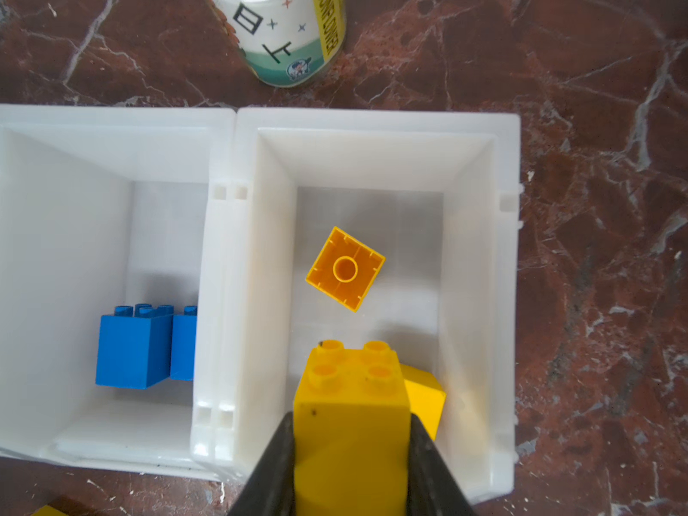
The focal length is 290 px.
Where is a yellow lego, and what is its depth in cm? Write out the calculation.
Position in the image: (353, 416)
Endpoints: (293, 428), (410, 428)
Span in pixels = 410 - 293 = 117 px
True span ~ 3.1 cm
Distance = focal length * true span / span in pixels = 290 * 3.1 / 117 = 7.7 cm
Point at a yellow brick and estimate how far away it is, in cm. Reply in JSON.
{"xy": [427, 396], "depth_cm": 15.9}
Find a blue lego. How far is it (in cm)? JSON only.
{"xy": [135, 332], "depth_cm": 17.2}
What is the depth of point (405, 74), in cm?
20.4
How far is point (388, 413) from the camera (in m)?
0.078
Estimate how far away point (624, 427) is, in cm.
18.3
